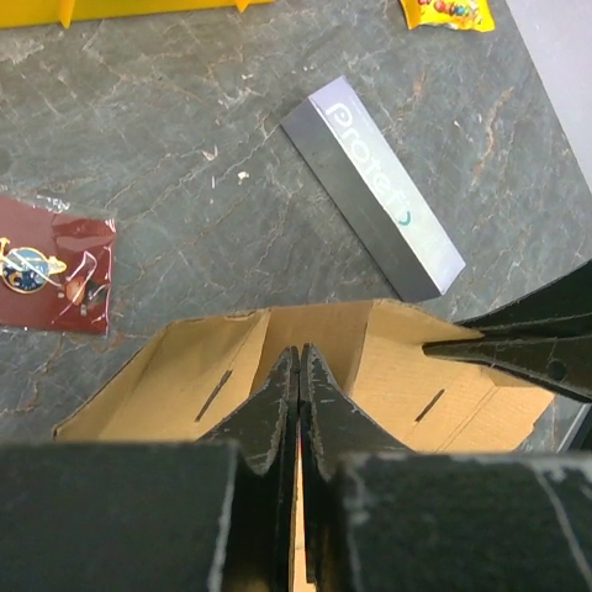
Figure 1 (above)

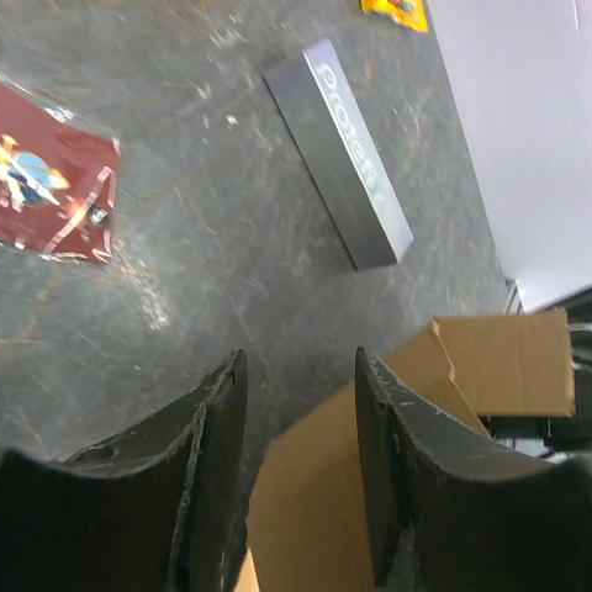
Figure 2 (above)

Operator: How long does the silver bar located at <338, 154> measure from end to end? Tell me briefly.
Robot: Estimated 166 mm.
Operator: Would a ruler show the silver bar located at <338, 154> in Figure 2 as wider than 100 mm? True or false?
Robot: false
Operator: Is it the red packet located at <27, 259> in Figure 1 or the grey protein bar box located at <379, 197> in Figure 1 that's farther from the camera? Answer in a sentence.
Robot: The grey protein bar box is the farther one.
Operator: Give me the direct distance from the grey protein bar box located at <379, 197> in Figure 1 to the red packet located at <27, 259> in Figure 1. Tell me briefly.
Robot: Close to 217 mm.
